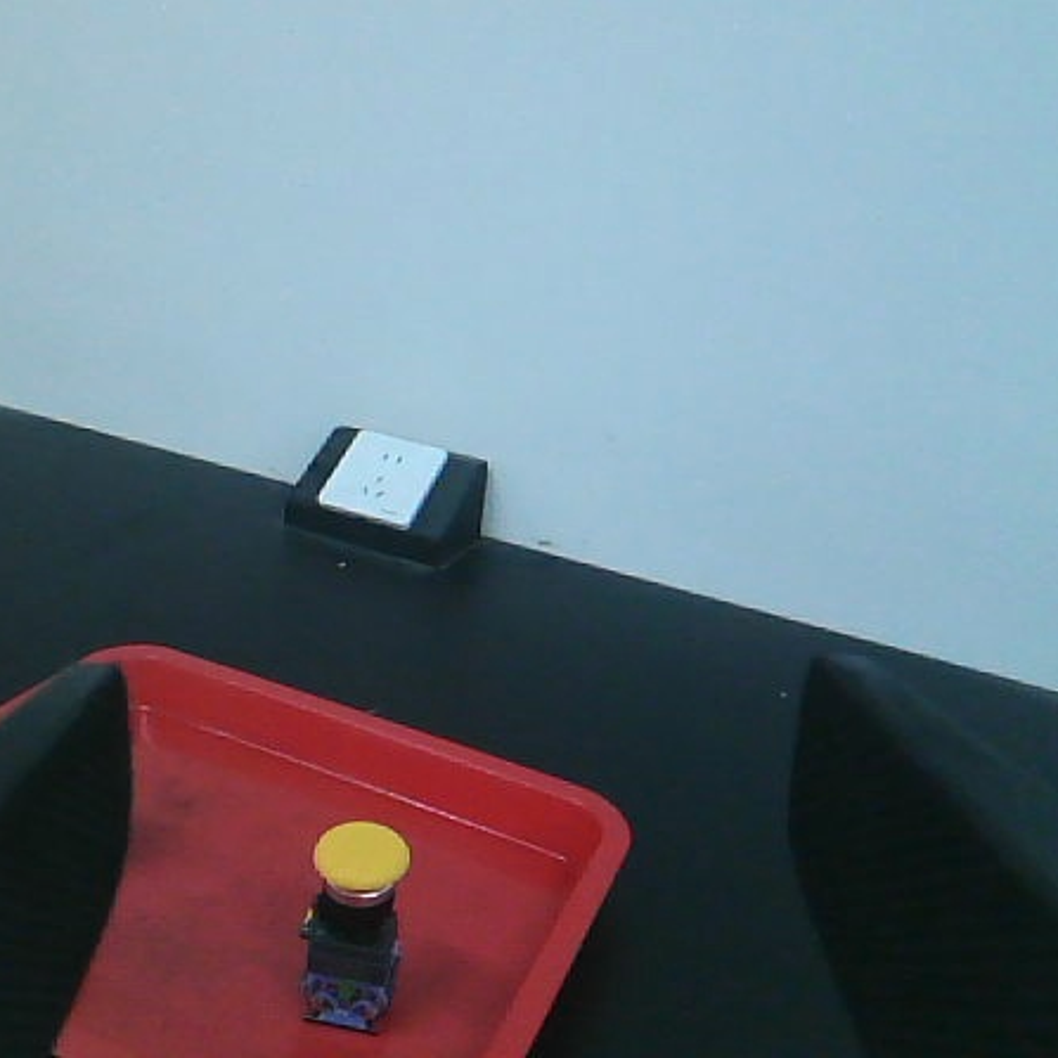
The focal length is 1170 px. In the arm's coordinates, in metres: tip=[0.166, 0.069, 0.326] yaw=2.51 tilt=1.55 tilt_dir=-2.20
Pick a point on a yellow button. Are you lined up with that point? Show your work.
Yellow button: at (360, 855)
Spot straight below the gripper: below the image
Error right in the image: about -0.012 m
Error up in the image: about 0.281 m
Image right, in the arm's axes = (cos(yaw), sin(yaw)) = (cos(2.51), sin(2.51)) = (-0.807, 0.590)
Image up, in the arm's axes = (-sin(yaw), cos(yaw)) = (-0.590, -0.807)
Move = error right * image right + error up * image up = -0.012 * (-0.807, 0.590) + 0.281 * (-0.590, -0.807) = (-0.156, -0.234) m
New position = tip + move = (0.166, 0.069) + (-0.156, -0.234) = (0.010, -0.165) m
Length of the move = sqrt((-0.156)^2 + (-0.234)^2) = 0.281 m
Lined up (within 0.02 m)? 0.281 >= 0.02, so no
